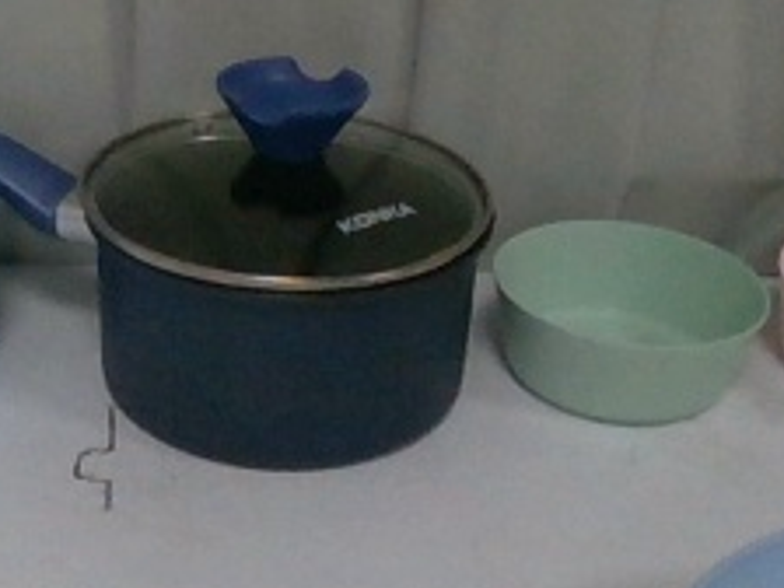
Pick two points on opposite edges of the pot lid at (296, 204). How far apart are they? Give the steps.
Physical size ≈ 16.5 cm
Endpoints: (81, 193), (490, 214)
Apparent size = √((490 - 81)² + (214 - 193)²) = 410 px
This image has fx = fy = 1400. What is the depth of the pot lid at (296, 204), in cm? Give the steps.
Depth = focal length × physical size / apparent size = 1400 × 16.5 / 410 = 56.3 cm
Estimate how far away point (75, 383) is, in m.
0.626
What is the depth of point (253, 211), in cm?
55.2
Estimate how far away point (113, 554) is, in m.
0.521
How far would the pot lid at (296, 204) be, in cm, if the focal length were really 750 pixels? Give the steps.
Depth = focal length × physical size / apparent size = 750 × 16.5 / 410 = 30.2 cm
